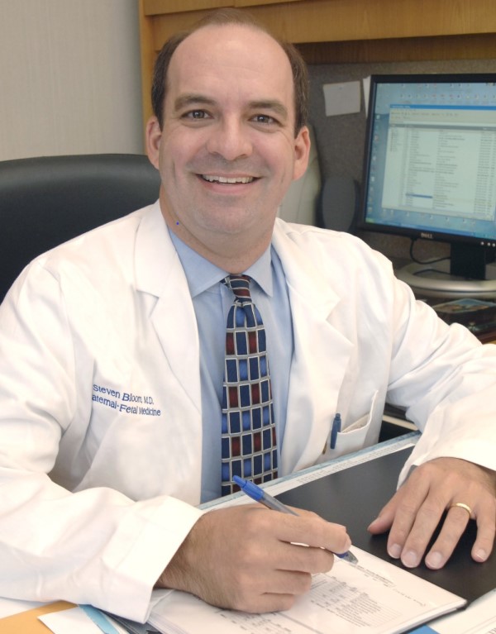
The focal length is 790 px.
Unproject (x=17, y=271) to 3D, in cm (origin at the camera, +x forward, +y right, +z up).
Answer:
(116, -34, 7)

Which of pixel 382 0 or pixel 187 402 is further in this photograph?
pixel 382 0

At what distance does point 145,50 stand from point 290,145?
1.15 metres

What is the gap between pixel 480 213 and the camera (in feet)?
5.27

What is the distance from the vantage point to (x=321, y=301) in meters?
1.14

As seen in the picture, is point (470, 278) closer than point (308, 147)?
No

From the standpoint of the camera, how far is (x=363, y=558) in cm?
77

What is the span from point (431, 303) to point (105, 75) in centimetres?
118

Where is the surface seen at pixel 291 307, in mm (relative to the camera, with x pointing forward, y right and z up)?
(1134, 62, 14)

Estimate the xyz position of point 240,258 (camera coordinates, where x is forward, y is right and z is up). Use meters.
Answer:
(1.10, -0.01, 0.08)

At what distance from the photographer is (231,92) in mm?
1039

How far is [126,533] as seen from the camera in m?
0.74

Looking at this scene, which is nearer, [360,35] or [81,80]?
[360,35]

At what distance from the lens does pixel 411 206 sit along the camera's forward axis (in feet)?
5.69

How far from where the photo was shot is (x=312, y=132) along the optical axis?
206 cm

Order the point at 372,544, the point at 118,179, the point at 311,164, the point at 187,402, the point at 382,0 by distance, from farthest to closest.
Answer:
the point at 311,164 > the point at 382,0 > the point at 118,179 > the point at 187,402 > the point at 372,544

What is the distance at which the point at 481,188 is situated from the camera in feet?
5.24

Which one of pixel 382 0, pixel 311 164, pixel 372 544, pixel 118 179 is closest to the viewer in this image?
pixel 372 544

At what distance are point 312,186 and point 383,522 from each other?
1.32 metres

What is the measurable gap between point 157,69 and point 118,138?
3.53ft

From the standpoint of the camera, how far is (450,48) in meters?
1.72

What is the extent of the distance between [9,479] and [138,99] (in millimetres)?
1655

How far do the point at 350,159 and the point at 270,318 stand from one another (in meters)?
1.01
